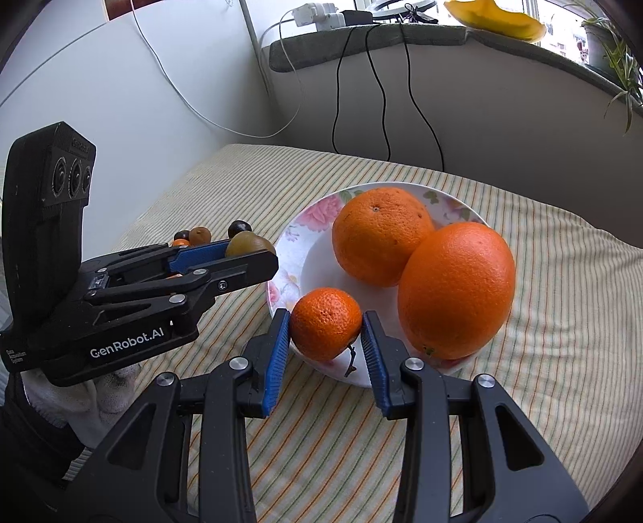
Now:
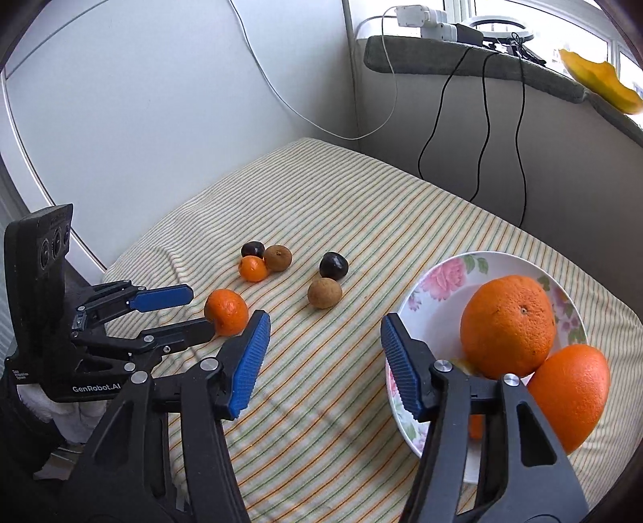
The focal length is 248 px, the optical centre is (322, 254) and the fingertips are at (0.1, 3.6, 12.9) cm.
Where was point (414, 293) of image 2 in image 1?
[290, 227]
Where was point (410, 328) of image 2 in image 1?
[287, 256]
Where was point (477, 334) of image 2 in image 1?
[338, 242]
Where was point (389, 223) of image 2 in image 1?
[289, 189]
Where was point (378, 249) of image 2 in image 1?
[278, 211]
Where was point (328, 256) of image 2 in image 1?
[234, 224]
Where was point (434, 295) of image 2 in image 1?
[312, 228]
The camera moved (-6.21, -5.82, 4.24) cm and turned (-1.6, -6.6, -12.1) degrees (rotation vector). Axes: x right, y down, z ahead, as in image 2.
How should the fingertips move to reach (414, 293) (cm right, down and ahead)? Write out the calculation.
Match in image 1: (290, 227)
Lens distortion: too large to triangulate
Estimated depth ≈ 16.6 cm
Right of the camera ≈ 6.6 cm
Down from the camera ≈ 2.8 cm
Offset = (right, down, depth) - fingertips = (6.6, 2.8, 16.6) - (0.1, 3.6, 12.9) = (6.5, -0.8, 3.7) cm
If I closed now, would that point be between the fingertips? no
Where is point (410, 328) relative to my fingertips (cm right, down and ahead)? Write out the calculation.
Match in image 1: (287, 256)
Lens distortion: small
With the camera's turn undone = (287, 256) rotated by (1.6, 6.6, 12.1) degrees = (317, 245)
Shift in x = 317 - 410 = -93 px
Pixels from centre = 317 - 322 = -5 px
Depth = (focal length × move right - pixels from centre × move ahead) / shift = (248 × (-6.21) - (-5) × 4.24) / (-93) = (-1540.08 - (-21.2)) / (-93) = -1518.88 / (-93) = 16.3 cm
Right of the camera ≈ 6.3 cm
Down from the camera ≈ 5.3 cm
Offset = (right, down, depth) - fingertips = (6.3, 5.3, 16.3) - (0.1, 3.6, 12.9) = (6.2, 1.7, 3.4) cm
If I closed now, would that point be between the fingertips? no
